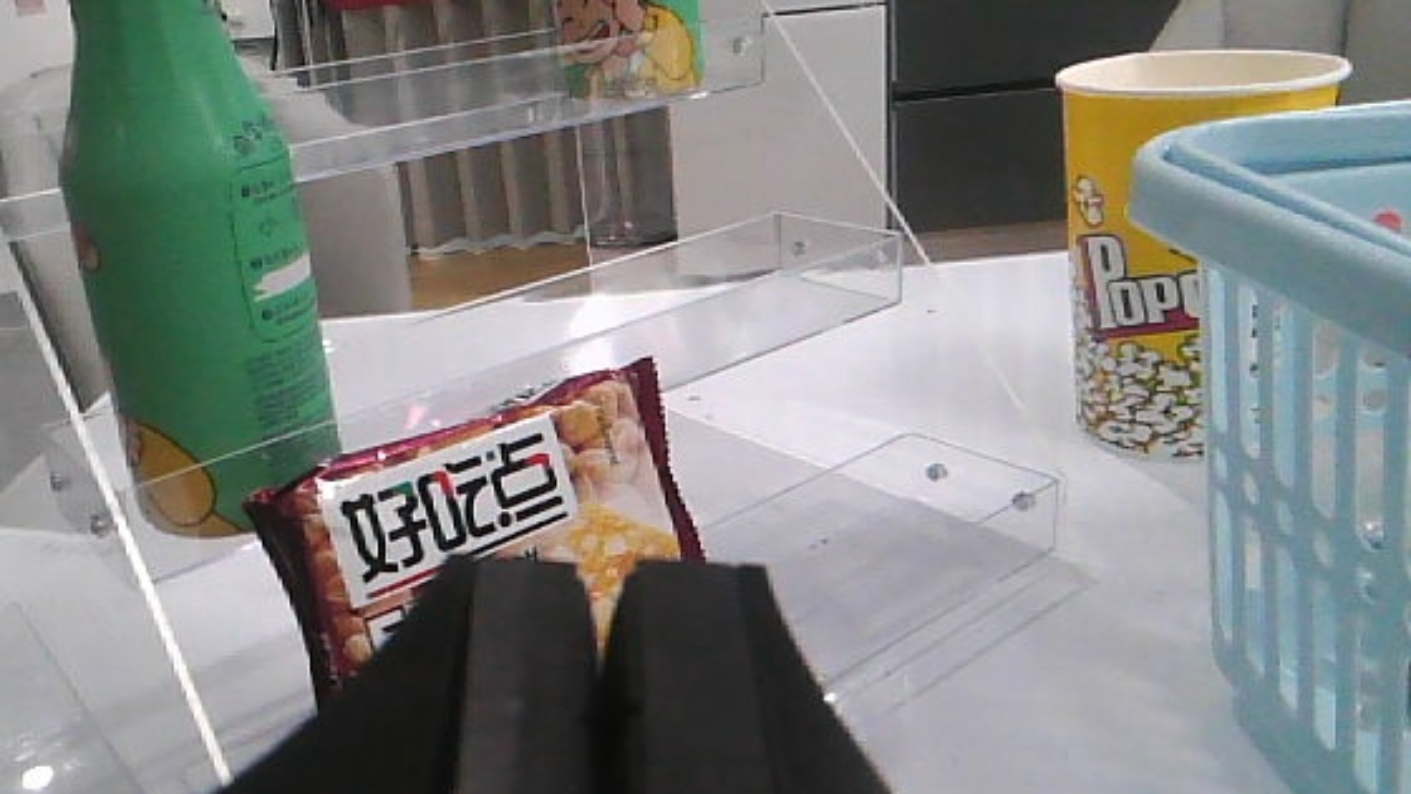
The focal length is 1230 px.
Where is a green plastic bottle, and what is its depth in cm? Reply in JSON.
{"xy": [190, 197], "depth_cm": 34.7}
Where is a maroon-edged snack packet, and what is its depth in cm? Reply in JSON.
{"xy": [485, 525], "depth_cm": 37.1}
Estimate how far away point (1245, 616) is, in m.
0.39
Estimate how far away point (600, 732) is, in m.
0.09
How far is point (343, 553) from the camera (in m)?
0.35
